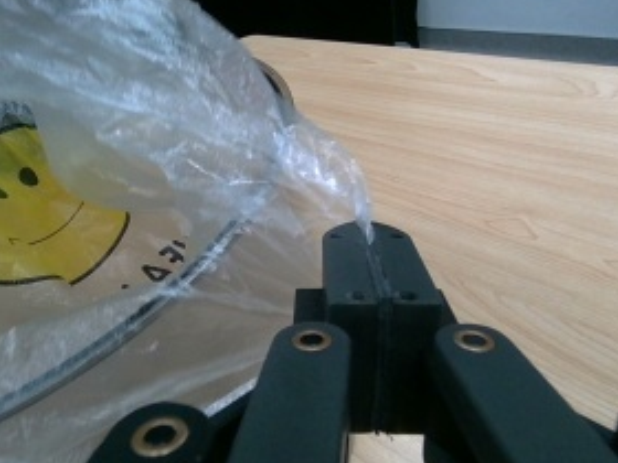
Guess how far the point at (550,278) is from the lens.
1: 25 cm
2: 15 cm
1

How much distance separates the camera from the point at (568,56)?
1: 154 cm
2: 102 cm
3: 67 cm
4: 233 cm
1

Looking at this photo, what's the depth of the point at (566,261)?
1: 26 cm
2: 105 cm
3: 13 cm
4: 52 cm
1

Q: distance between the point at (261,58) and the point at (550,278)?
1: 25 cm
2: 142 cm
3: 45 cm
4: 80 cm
3

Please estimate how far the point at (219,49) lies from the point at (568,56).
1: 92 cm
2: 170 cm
2

